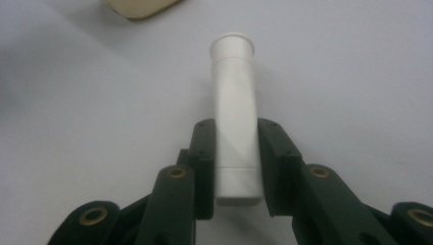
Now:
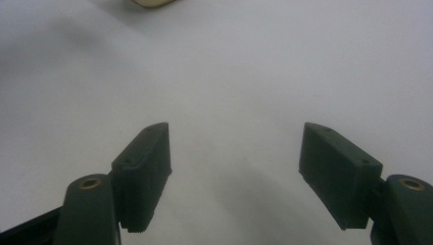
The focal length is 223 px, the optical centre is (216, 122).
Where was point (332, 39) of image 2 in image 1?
[394, 63]
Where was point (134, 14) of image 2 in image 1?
[116, 30]
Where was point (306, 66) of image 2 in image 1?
[371, 110]
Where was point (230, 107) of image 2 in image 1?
hidden
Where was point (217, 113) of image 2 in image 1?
hidden
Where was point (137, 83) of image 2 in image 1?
[127, 144]
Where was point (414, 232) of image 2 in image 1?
on the gripper
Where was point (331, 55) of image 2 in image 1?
[401, 90]
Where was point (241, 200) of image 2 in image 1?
out of view
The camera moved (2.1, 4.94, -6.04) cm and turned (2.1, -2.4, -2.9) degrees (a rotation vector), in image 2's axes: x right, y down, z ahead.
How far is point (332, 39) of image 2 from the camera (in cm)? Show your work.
In image 1: (394, 63)
Lens distortion: small
Corrected for the turn = (394, 63) rotated by (-2.1, 2.4, 2.9) degrees = (411, 79)
Disparity in x = 411 - 332 = 79 px
Pixels from centre = 411 - 216 = 195 px
Depth = (focal length * move right - pixels from centre * move ahead) / disparity = (223 * 2.1 - 195 * (-6.04)) / 79 = (468.3 - (-1177.8)) / 79 = 1646.1 / 79 = 20.8 cm
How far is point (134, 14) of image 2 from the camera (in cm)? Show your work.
In image 1: (116, 30)
Lens distortion: small
Corrected for the turn = (116, 30) rotated by (-2.1, 2.4, 2.9) degrees = (133, 36)
Disparity in y = 36 - 14 = 22 px
Pixels from centre = 36 - 122 = -86 px
Depth = (focal length * move down - pixels from centre * move ahead) / disparity = (223 * 4.94 - (-86) * (-6.04)) / 22 = (1101.62 - 519.44) / 22 = 582.18 / 22 = 26.5 cm
